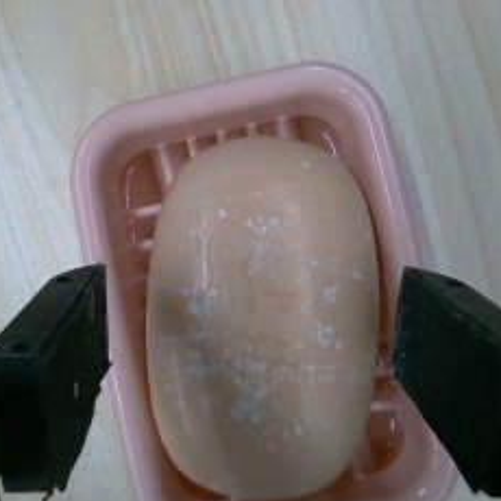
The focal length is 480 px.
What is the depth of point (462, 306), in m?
0.08
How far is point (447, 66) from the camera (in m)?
0.15
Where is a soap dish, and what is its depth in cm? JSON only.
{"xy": [306, 103], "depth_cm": 12.5}
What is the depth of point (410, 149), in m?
0.15
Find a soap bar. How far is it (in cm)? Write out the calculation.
Position in the image: (264, 282)
Edge pixels: (147, 319), (377, 319)
Apparent size = 377 − 147 = 230 px
Actual size ≈ 5.7 cm
Depth = focal length × actual size / apparent size = 480 × 5.7 / 230 = 11.9 cm
